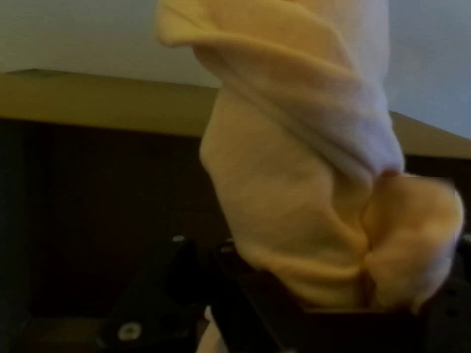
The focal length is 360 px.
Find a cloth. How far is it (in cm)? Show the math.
Position in the image: (296, 182)
Edge pixels: (212, 183), (390, 118)
Apparent size = √((390 − 212)² + (183 − 118)²) = 189 px
Physical size ≈ 5.5 cm
Depth = focal length × physical size ÷ apparent size = 360 × 5.5 ÷ 189 = 10.5 cm
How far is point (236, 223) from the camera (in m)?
0.111
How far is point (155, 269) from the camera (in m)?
0.111
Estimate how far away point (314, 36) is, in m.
0.092
